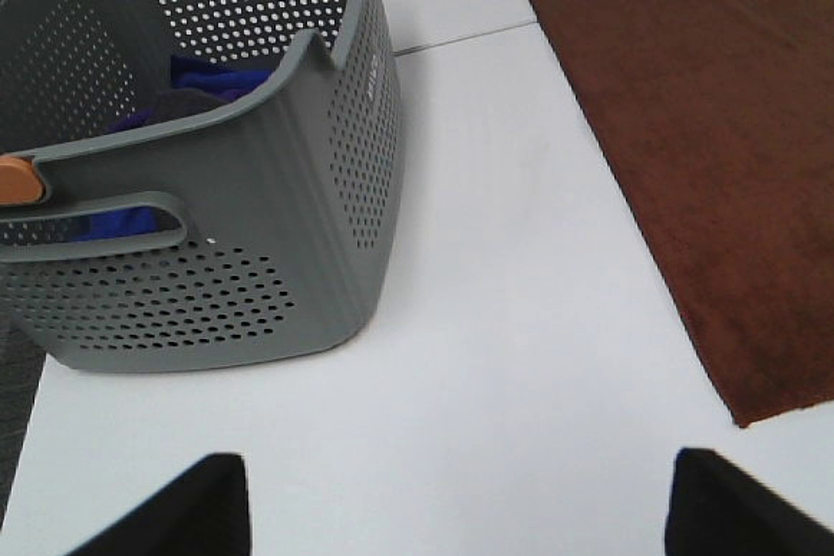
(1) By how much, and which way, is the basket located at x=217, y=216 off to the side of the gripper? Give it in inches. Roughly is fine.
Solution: It's 5 in to the left.
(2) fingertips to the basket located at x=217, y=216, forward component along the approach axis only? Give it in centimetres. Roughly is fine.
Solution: Roughly 26 cm ahead of the tips.
